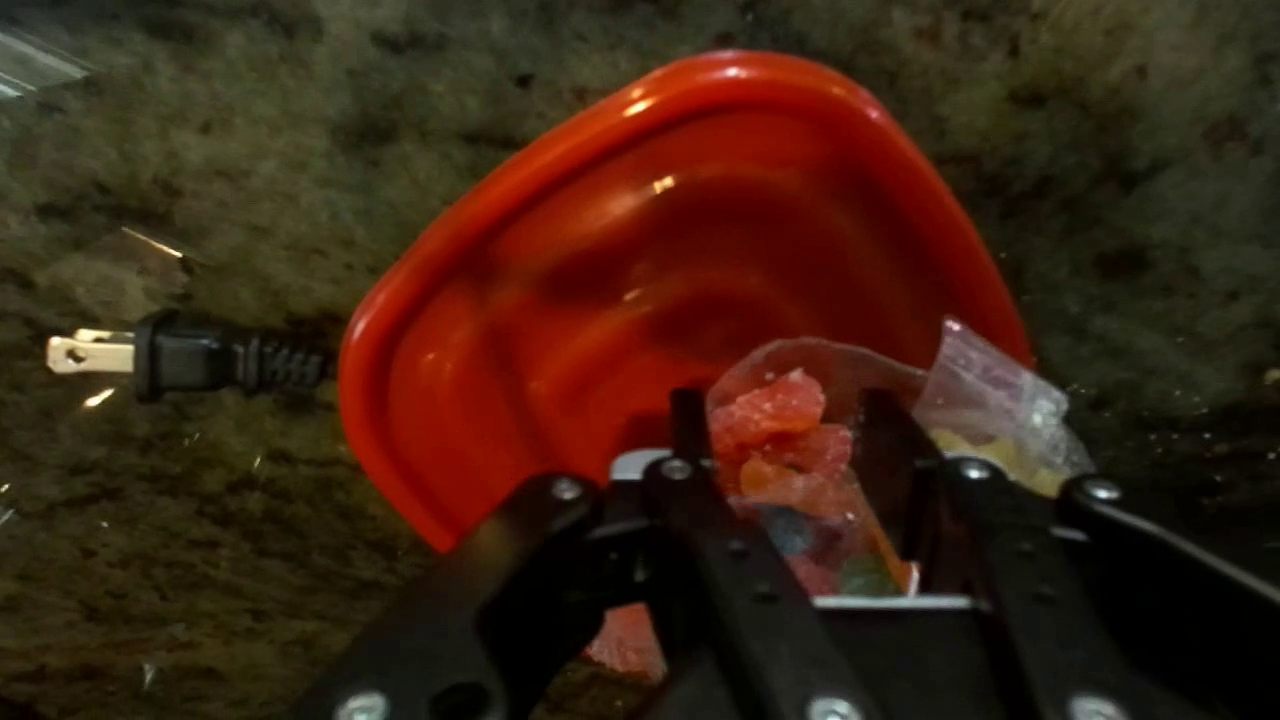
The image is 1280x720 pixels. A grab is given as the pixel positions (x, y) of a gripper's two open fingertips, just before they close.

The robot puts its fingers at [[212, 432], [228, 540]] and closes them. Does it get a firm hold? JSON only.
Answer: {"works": false, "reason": "misses"}

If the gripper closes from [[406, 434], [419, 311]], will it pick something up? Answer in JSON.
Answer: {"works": false, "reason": "misses"}

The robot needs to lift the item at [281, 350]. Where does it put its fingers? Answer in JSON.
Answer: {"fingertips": [[235, 264], [253, 403]]}

